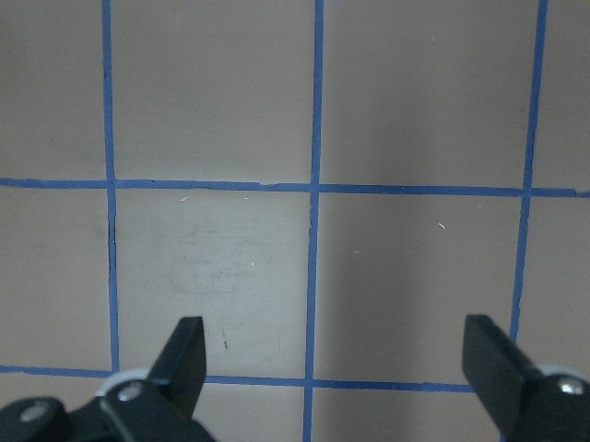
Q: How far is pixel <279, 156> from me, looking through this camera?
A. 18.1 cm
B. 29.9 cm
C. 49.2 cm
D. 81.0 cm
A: C
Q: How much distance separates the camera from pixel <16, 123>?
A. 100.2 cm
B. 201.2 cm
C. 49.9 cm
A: C
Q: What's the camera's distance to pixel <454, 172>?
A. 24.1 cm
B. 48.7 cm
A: B
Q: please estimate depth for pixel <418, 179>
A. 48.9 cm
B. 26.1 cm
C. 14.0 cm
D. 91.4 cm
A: A
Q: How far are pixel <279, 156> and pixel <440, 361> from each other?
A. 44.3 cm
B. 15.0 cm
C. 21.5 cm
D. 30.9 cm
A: D
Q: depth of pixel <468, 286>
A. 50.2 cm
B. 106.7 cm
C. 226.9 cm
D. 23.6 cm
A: A
